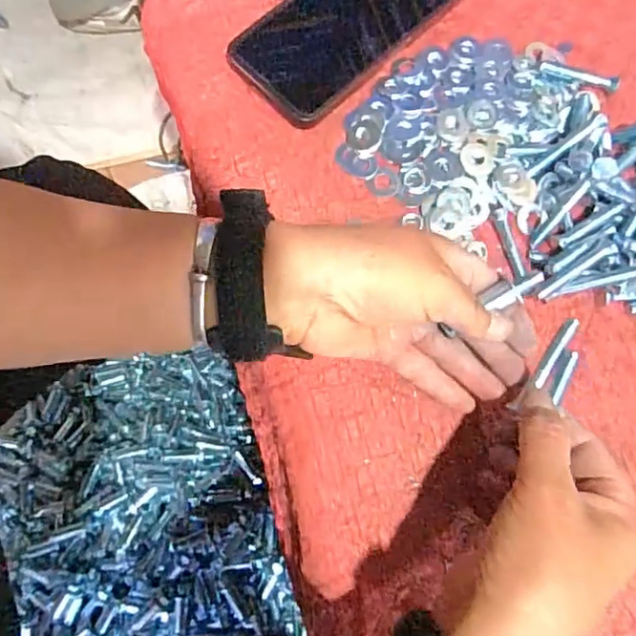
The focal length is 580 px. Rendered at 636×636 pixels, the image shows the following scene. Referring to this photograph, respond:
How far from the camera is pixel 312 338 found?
0.885ft

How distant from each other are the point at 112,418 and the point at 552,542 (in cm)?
59.3

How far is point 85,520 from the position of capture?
668 millimetres

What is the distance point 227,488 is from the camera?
67.7 cm

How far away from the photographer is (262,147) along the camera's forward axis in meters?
0.367

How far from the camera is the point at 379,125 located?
1.214 feet

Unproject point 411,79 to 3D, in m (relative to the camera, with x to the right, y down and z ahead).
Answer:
(0.064, -0.163, 0.383)

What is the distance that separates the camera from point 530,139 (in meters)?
0.375

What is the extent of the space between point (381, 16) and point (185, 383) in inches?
20.15

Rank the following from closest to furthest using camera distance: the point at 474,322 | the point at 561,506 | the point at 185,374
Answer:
the point at 561,506, the point at 474,322, the point at 185,374

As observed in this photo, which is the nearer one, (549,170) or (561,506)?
(561,506)

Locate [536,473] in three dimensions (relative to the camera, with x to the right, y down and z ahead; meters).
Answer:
(0.096, 0.067, 0.264)

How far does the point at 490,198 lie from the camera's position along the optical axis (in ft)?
1.207

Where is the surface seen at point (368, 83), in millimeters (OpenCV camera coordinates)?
(34, -159, 379)

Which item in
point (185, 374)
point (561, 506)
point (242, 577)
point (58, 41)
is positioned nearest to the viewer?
point (561, 506)

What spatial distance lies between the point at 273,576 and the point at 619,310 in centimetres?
48.2

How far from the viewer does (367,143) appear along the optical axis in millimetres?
368

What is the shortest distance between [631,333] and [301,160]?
234mm

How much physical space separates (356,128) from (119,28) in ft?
2.213

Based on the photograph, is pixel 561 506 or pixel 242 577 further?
pixel 242 577

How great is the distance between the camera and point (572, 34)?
408mm

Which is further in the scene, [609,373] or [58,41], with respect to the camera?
[58,41]

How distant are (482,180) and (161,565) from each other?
0.530 meters
